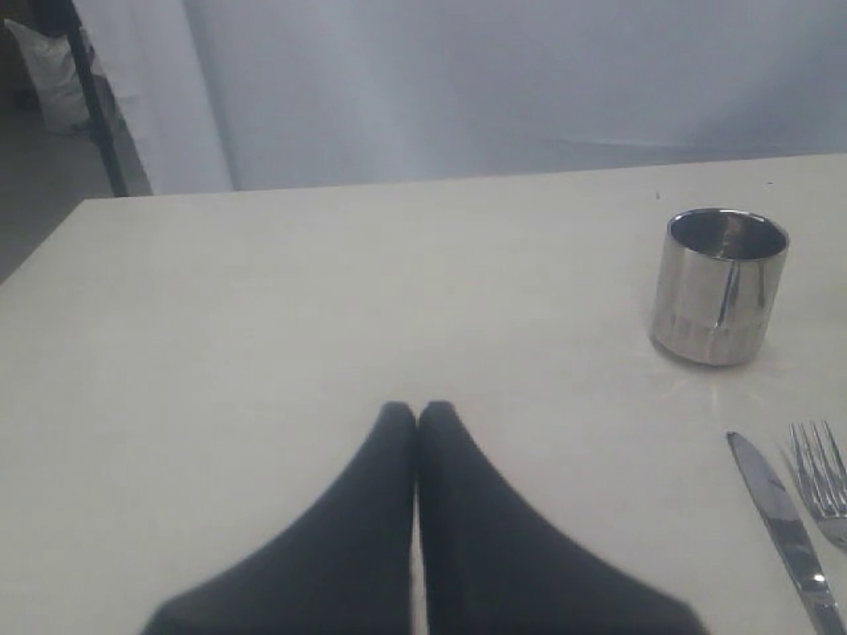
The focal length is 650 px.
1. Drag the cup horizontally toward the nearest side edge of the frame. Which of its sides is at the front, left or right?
right
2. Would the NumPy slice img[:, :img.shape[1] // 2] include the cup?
no
